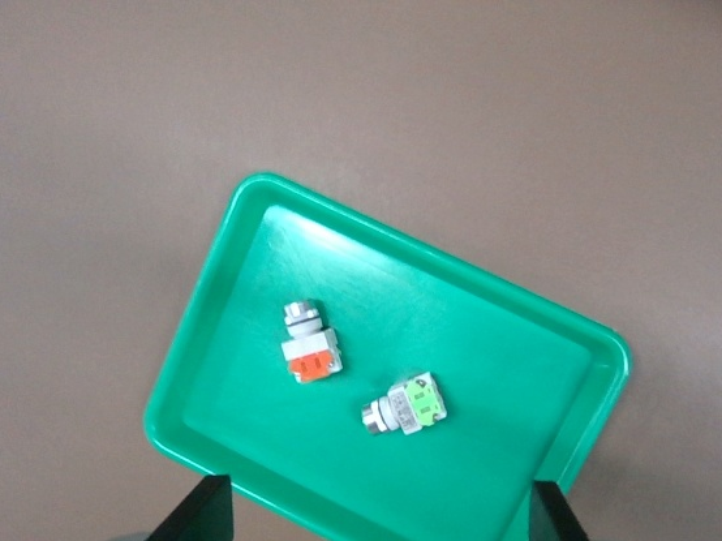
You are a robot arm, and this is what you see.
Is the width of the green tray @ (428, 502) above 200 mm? Yes
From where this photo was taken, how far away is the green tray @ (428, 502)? Approx. 427 mm
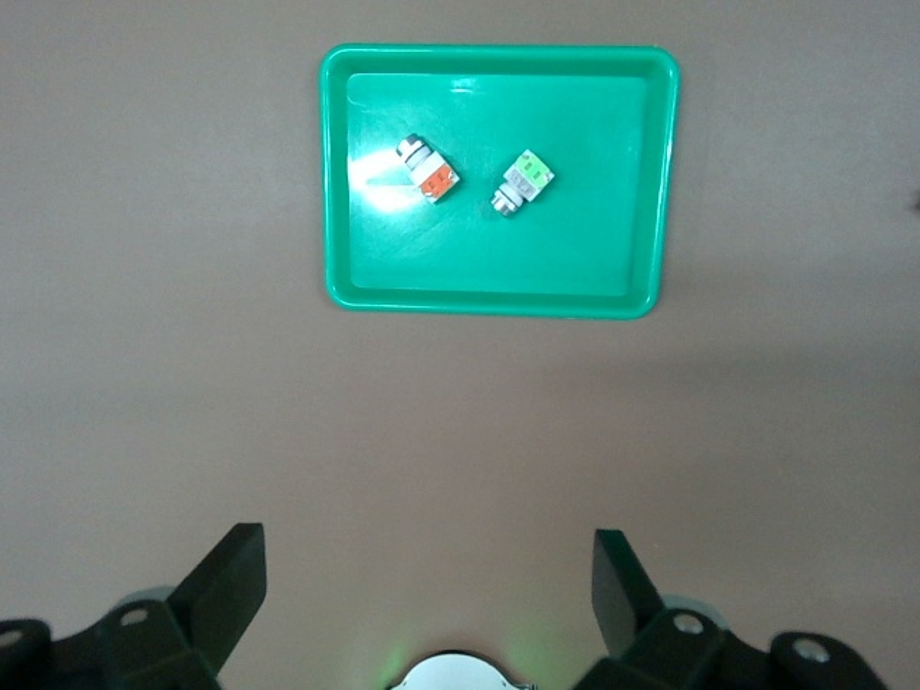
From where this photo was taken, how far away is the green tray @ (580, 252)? Approx. 573 mm
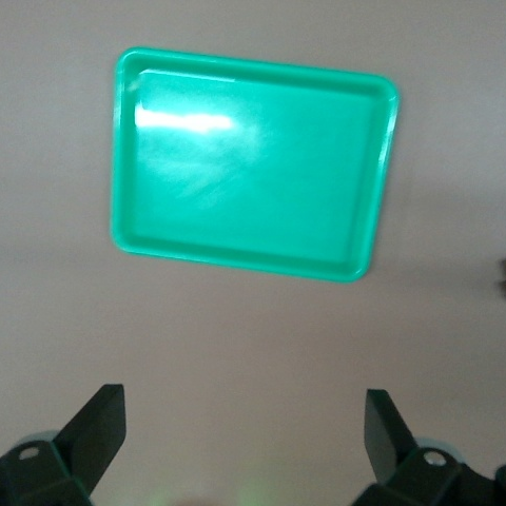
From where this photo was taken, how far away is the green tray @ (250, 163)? Approx. 522 mm
